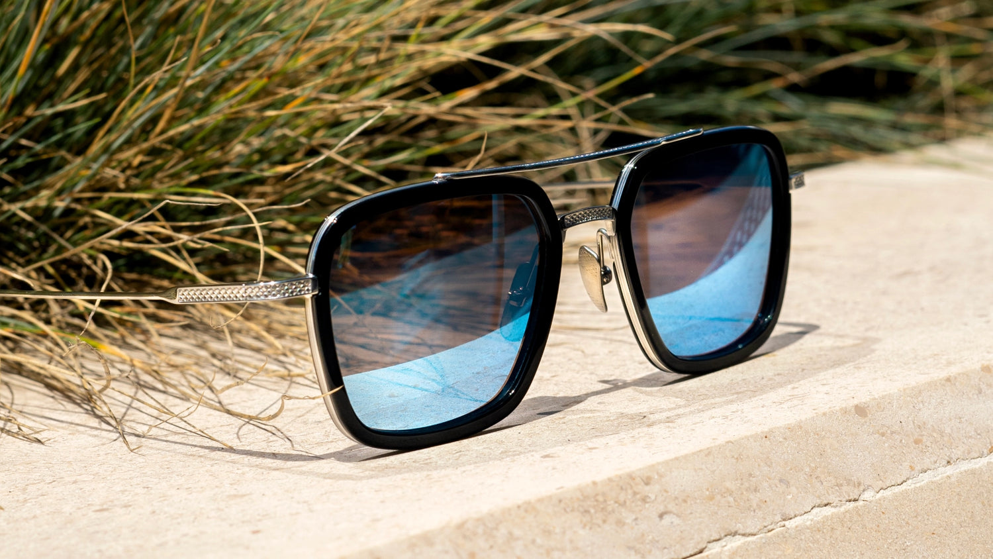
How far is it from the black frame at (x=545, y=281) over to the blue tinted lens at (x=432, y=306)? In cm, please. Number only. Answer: 2.5
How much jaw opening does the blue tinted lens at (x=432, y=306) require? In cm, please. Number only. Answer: 5.4
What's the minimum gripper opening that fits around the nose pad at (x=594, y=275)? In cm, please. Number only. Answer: 0.7
